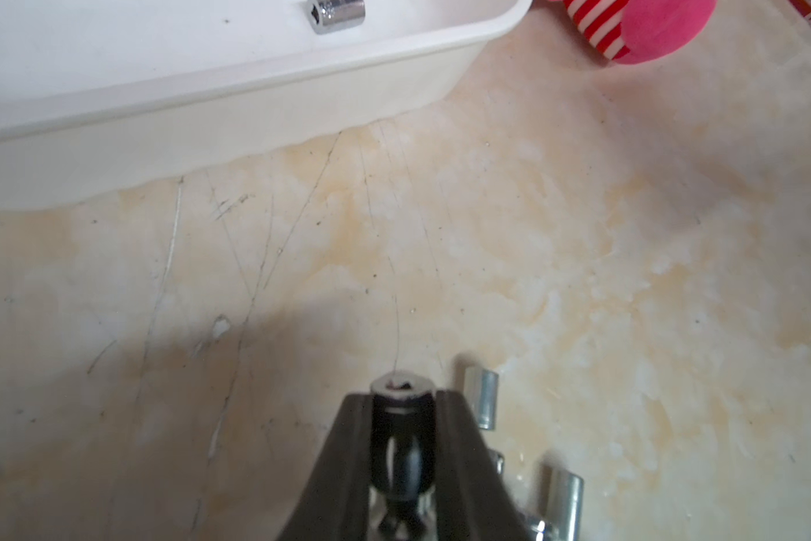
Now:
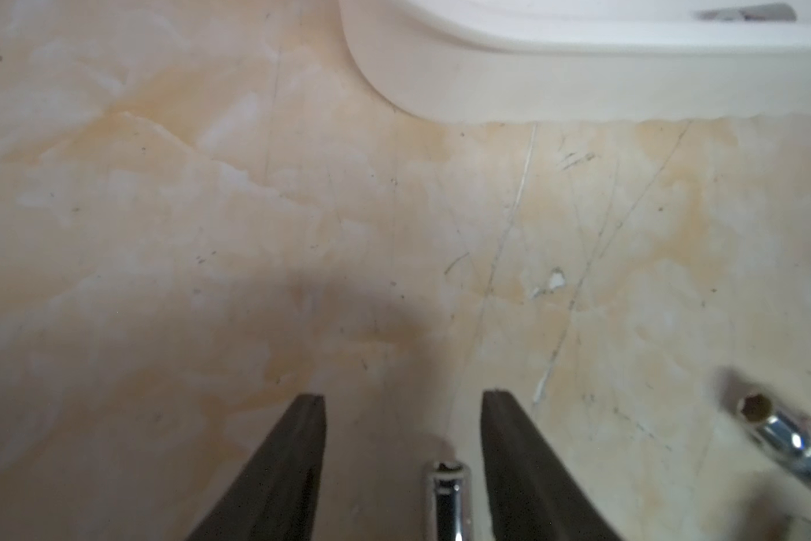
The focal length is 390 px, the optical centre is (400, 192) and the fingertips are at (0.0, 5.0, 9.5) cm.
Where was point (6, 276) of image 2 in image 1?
out of view
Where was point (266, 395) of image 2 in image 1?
out of view
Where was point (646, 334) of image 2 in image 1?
[317, 340]
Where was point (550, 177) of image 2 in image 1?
[202, 231]
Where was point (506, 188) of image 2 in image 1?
[153, 258]
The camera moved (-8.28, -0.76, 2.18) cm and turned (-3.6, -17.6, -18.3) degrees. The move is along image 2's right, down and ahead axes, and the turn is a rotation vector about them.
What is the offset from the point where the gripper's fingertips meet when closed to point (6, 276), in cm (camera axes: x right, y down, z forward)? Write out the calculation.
Match in image 1: out of view, so can't triangulate
Estimated depth ≈ 11.3 cm
Right of the camera ≈ -11.5 cm
Down from the camera ≈ 2.3 cm
Offset = (right, down, depth) - fingertips = (-11.5, 2.3, 11.3) - (0.0, 5.0, 9.5) = (-11.5, -2.7, 1.8) cm
Between the fingers? no
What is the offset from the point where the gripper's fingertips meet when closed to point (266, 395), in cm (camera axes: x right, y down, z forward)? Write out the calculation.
Match in image 1: out of view, so can't triangulate
Estimated depth ≈ 11.4 cm
Right of the camera ≈ -3.9 cm
Down from the camera ≈ 5.6 cm
Offset = (right, down, depth) - fingertips = (-3.9, 5.6, 11.4) - (0.0, 5.0, 9.5) = (-3.9, 0.6, 1.9) cm
Between the fingers? maybe
